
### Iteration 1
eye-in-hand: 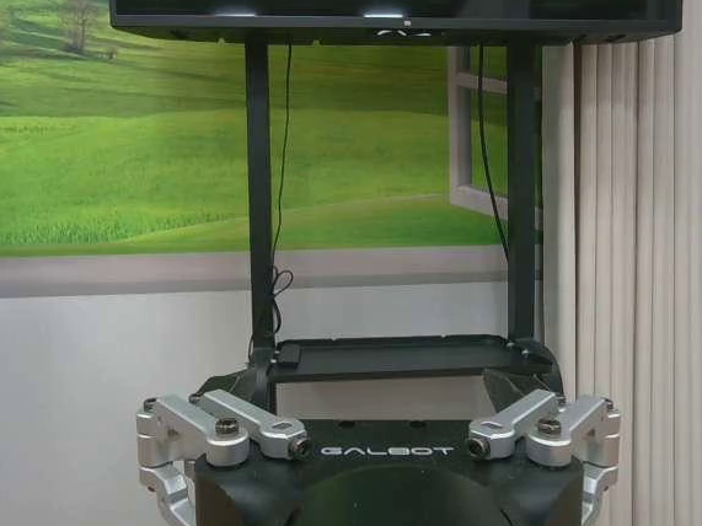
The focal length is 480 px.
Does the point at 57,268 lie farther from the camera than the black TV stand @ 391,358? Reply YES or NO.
YES.
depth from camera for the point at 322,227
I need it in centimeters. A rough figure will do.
It's about 106cm away.
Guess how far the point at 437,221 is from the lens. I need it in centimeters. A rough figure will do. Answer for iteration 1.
Roughly 109cm.

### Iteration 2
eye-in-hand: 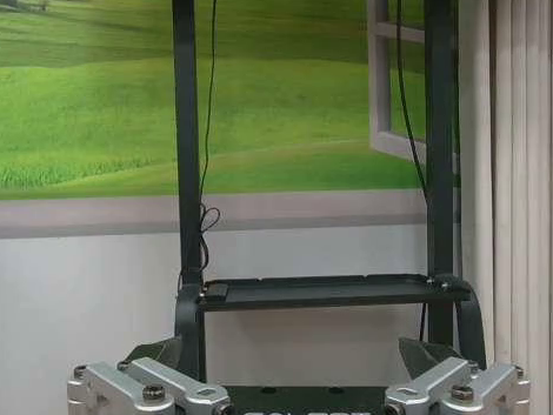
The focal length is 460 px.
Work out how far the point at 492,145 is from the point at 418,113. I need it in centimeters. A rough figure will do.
~19cm

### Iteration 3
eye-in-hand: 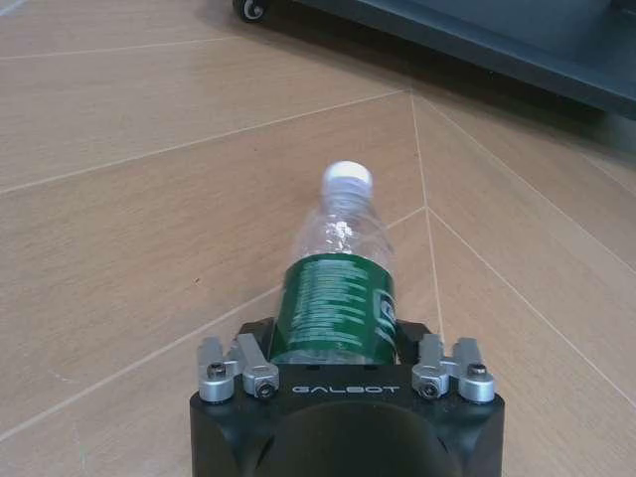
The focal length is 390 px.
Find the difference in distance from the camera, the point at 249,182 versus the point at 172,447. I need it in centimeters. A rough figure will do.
The gap is 12cm.

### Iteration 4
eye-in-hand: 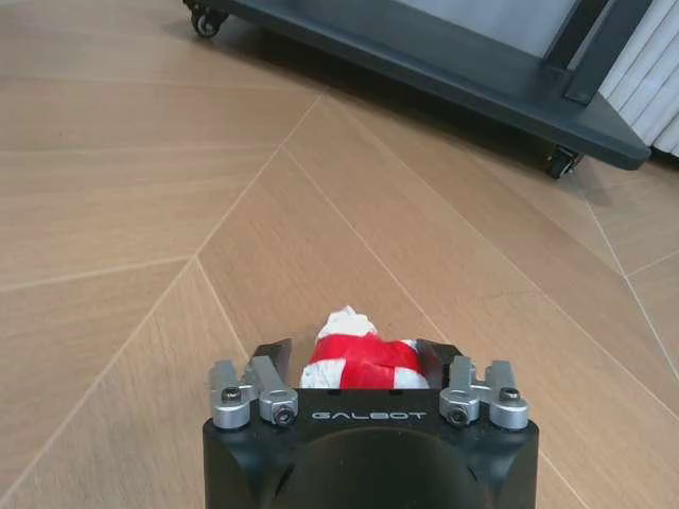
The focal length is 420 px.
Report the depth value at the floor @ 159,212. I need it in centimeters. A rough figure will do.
The camera is 30cm from the floor @ 159,212.

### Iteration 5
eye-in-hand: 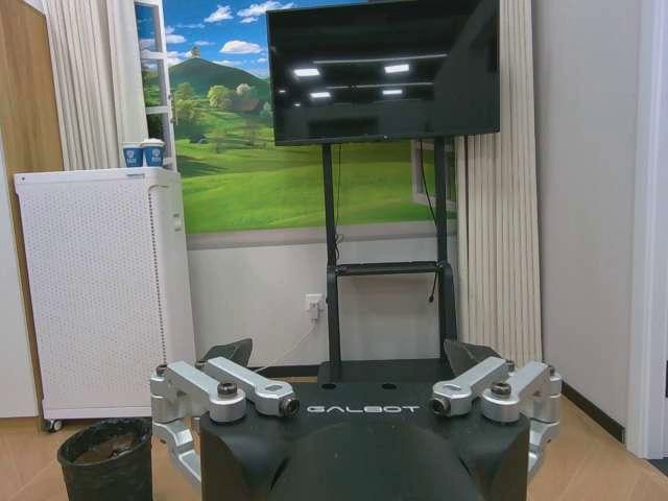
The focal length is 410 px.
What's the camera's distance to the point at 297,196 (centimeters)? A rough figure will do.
Approximately 205cm.
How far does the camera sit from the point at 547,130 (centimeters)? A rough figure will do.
Maybe 181cm.
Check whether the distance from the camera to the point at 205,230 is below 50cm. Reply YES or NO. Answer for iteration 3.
YES.
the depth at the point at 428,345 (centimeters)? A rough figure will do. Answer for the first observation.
The depth is 97cm.
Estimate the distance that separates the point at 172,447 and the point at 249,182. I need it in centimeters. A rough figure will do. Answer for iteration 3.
~19cm
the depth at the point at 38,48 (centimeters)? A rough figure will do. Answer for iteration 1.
Somewhere near 98cm.
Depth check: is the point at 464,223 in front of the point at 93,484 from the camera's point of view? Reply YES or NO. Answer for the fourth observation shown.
NO.
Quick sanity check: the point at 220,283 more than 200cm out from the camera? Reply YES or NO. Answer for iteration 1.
NO.
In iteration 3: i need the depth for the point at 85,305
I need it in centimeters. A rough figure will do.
Close to 21cm.
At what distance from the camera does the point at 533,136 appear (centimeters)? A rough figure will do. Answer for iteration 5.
Looks like 185cm.
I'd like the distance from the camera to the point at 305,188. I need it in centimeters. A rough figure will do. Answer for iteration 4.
Roughly 38cm.
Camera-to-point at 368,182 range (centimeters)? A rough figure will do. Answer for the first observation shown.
It's about 107cm away.
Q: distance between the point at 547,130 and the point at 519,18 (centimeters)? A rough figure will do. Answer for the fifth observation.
Straight line: 52cm.
